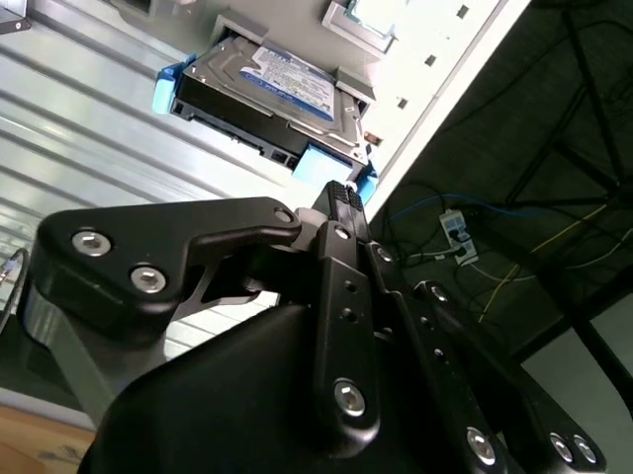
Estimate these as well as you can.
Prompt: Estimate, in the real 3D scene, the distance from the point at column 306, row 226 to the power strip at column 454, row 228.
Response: about 1330 millimeters

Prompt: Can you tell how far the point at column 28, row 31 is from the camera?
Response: about 314 millimeters

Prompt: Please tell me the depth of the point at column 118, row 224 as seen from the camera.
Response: about 79 millimeters

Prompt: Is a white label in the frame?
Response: yes

